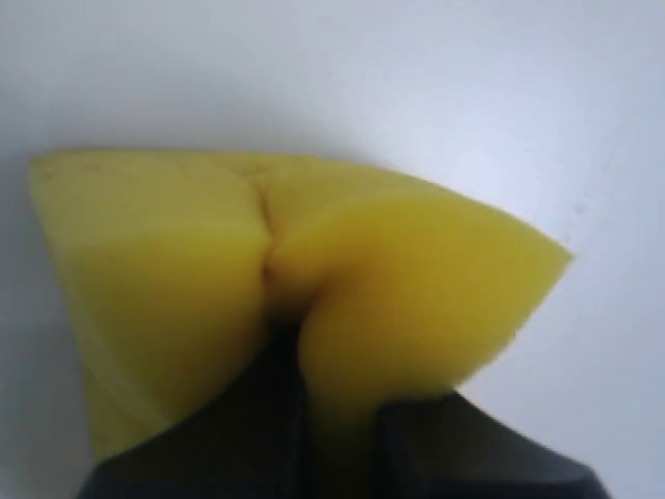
1. Camera-wise, the surface at column 559, row 392 or the sponge seen at column 313, row 261, which is closer?
the sponge seen at column 313, row 261
2. In this image, which is closer: the surface at column 197, row 422 or the surface at column 569, row 294?
the surface at column 197, row 422
3. At what distance from the camera does the surface at column 654, row 44 appear? Roughly is fine.
15 centimetres
4. From the camera, how far is the surface at column 414, row 175? Roughly is fine.
14 centimetres
